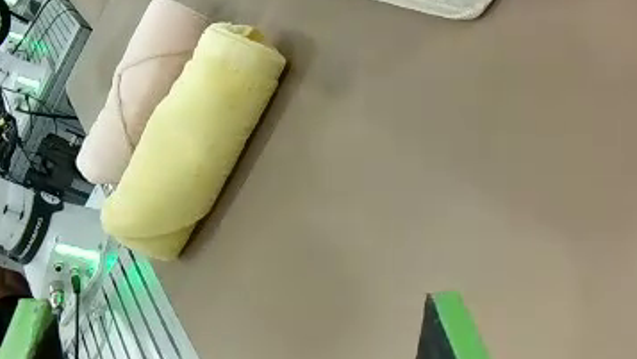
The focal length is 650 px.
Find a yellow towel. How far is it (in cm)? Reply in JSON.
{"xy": [200, 125], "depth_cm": 54.1}
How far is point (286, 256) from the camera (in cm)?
46.9
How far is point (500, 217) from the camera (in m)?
0.335
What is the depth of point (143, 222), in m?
0.552
